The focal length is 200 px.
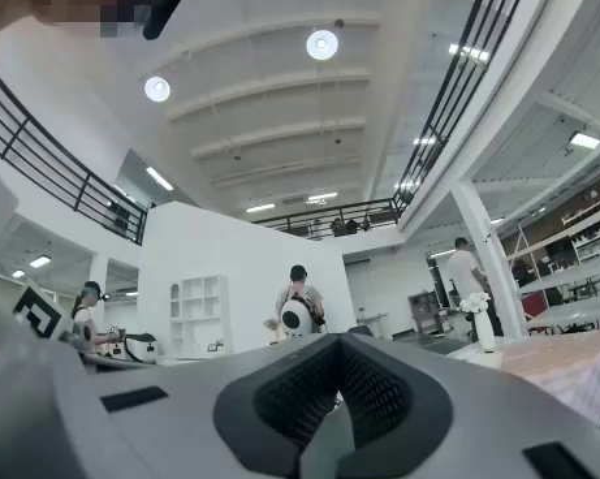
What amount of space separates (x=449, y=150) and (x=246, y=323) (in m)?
3.858

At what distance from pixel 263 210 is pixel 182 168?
12.168 ft

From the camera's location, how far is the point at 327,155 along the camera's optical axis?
22.039ft

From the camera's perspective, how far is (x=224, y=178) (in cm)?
721.6

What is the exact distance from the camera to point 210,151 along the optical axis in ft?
19.325

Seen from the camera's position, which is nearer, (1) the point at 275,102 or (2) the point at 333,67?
(2) the point at 333,67

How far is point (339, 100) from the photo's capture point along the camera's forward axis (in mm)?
4849

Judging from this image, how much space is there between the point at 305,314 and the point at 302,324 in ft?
0.327

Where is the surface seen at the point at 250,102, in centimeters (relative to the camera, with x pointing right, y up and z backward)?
(-148.1, 368.6, -475.7)

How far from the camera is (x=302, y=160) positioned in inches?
270.81

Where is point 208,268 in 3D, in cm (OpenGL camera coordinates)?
(-155.1, -48.8, -328.0)

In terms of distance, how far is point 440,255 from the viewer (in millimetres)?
5226

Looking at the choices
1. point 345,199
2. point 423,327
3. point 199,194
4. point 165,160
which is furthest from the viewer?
point 345,199

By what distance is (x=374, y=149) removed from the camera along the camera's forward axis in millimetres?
5579

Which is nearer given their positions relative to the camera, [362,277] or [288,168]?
[362,277]

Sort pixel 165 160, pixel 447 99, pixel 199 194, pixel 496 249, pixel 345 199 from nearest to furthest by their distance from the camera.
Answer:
pixel 496 249, pixel 447 99, pixel 165 160, pixel 199 194, pixel 345 199

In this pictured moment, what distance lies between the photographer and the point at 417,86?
4012 mm

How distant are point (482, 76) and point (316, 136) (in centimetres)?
500.1

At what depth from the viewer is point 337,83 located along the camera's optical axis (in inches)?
170.85

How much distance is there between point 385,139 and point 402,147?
7.302ft

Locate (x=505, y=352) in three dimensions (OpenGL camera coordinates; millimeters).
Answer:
(756, -450, -429)

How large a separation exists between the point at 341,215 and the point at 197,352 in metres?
4.539

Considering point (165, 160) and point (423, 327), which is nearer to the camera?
point (423, 327)
